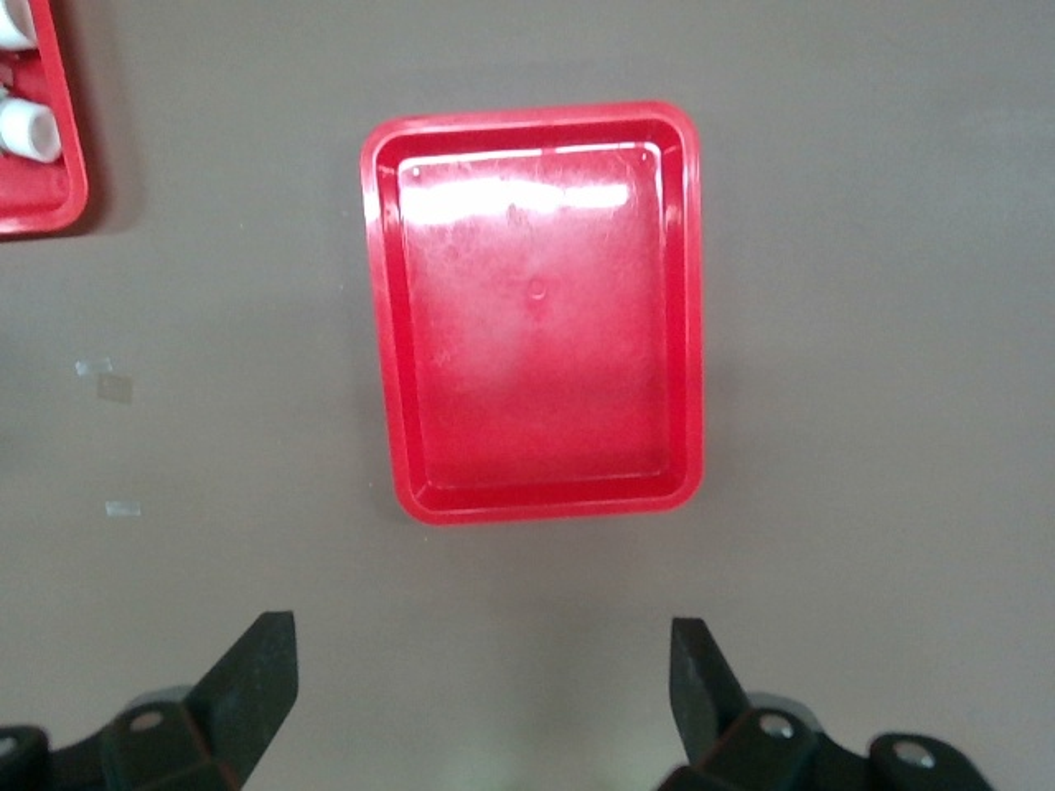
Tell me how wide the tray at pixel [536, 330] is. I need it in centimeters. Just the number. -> 26.1
